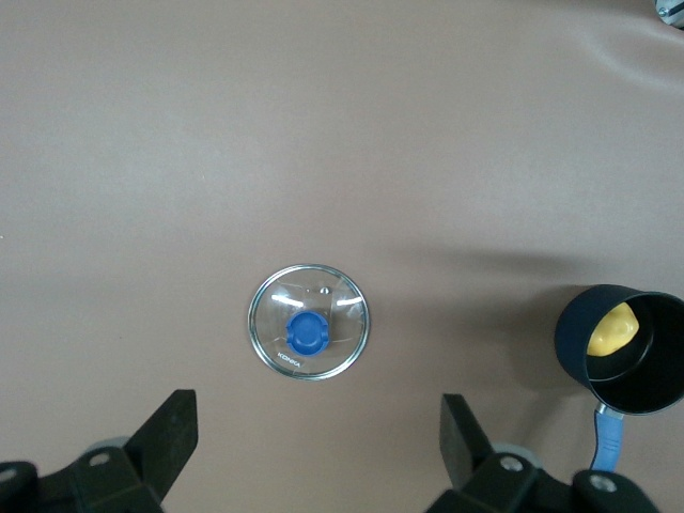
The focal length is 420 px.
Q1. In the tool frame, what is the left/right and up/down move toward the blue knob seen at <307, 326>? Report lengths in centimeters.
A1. 4.0cm left, then 5.5cm down.

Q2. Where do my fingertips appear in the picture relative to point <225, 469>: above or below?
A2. Above.

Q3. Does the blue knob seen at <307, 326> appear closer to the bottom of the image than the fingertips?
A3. No.

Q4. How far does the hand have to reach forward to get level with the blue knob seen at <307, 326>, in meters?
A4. 0.368m.

